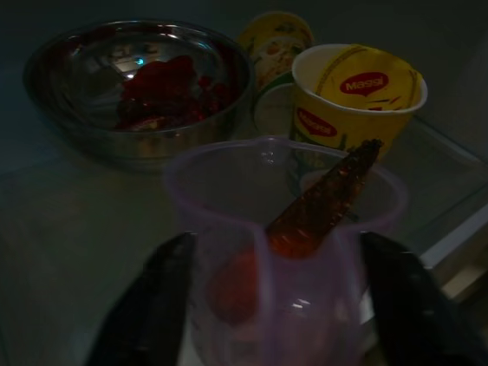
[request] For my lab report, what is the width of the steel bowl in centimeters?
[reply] ~16.3 centimeters
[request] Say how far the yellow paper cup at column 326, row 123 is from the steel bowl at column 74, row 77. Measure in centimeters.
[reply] ~20.6 centimeters
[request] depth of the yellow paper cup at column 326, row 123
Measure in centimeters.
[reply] ~23.5 centimeters
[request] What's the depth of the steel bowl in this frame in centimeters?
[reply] ~28.3 centimeters
